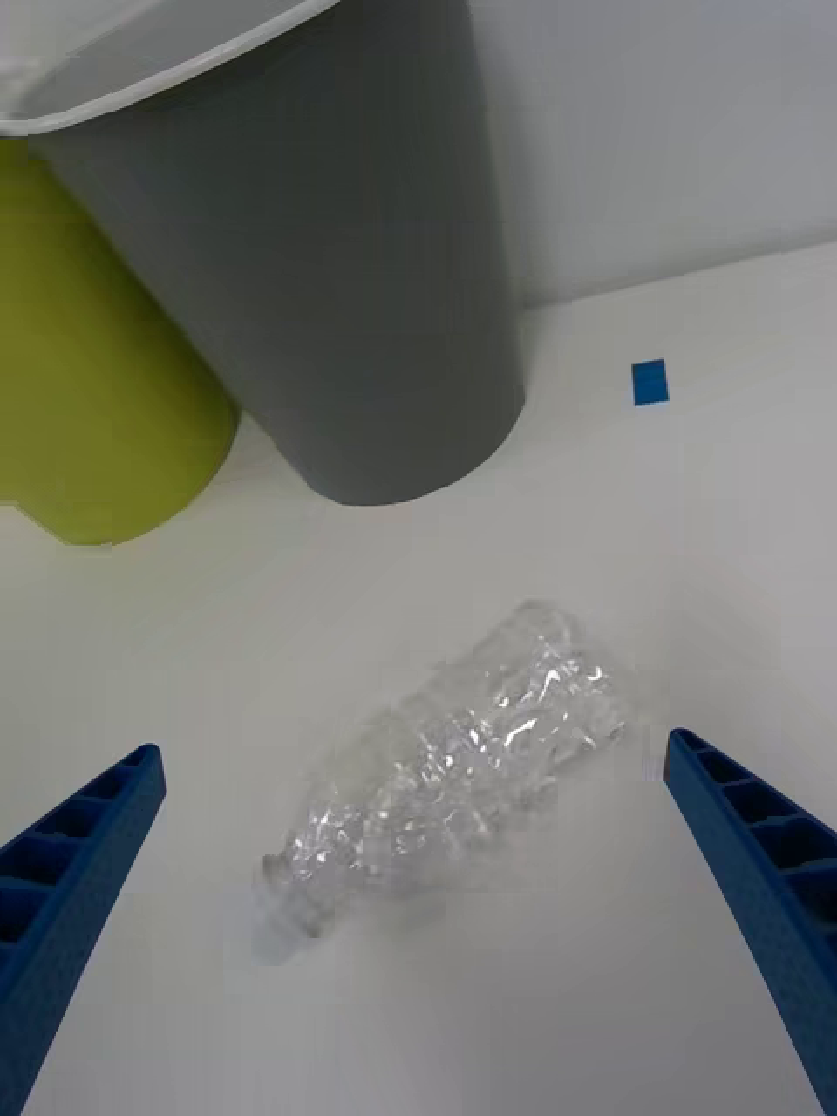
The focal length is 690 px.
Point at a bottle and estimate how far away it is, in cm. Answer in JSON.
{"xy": [454, 769], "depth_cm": 27.5}
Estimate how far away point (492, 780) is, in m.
0.275
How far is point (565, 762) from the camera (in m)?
0.273
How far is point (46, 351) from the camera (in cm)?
36.0
